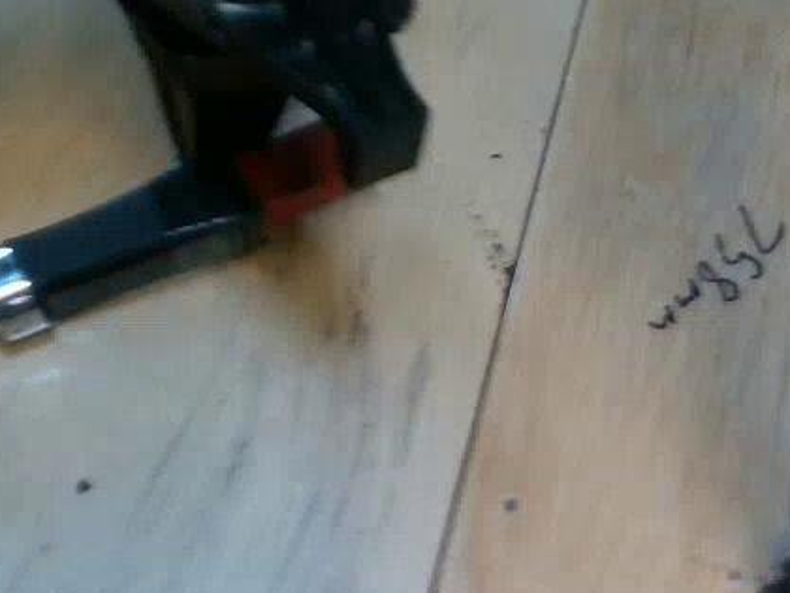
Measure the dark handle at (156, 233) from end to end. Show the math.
Real span: about 6.7 cm
Endpoints: (35, 287), (247, 194)
Span in pixels = sqrt((247 - 35)^2 + (287 - 194)^2) = 232 px
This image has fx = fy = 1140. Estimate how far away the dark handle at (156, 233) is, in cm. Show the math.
Depth = focal length * real span / span in pixels = 1140 * 6.7 / 232 = 32.9 cm
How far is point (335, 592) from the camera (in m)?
0.31
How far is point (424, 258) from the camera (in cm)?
36.9
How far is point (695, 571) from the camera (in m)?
0.34
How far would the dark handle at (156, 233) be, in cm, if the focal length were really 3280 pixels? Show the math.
Depth = focal length * real span / span in pixels = 3280 * 6.7 / 232 = 94.7 cm
